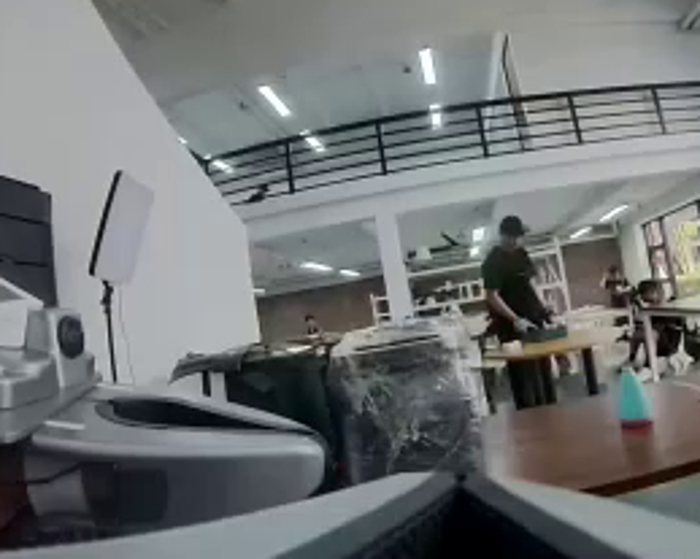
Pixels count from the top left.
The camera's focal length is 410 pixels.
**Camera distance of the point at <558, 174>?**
4.19 m.

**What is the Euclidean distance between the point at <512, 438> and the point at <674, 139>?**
4.94 m.

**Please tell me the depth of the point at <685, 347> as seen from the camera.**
3.23 m.

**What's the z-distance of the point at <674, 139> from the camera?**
3.76 m.

